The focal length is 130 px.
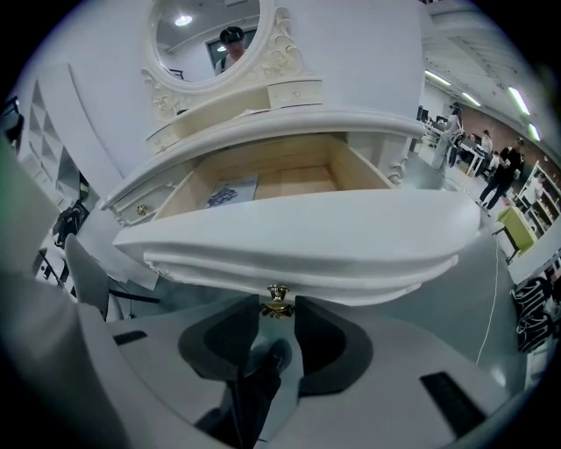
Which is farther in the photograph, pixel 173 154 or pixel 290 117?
pixel 173 154

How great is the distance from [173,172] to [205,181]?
7.6cm

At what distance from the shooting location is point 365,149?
193mm

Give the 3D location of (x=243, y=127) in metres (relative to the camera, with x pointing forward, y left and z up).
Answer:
(0.163, 0.051, 0.153)

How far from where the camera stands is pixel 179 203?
0.654 feet

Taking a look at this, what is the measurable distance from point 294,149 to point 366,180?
174mm

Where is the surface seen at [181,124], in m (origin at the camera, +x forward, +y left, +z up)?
(0.369, 0.384, 0.425)

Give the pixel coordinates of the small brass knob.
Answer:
(278,299)

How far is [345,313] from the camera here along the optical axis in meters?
0.061

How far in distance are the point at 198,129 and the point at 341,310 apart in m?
0.717

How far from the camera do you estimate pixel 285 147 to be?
0.837 feet

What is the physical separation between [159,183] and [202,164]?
0.126 metres

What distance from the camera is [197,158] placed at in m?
0.245

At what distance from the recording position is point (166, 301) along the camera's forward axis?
0.759m

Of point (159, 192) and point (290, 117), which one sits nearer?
point (290, 117)

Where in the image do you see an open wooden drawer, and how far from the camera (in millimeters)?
[293, 181], 277 millimeters

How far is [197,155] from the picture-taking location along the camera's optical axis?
0.659 feet

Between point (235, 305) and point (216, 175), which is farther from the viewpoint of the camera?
point (216, 175)

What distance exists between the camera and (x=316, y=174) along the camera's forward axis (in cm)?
27.7
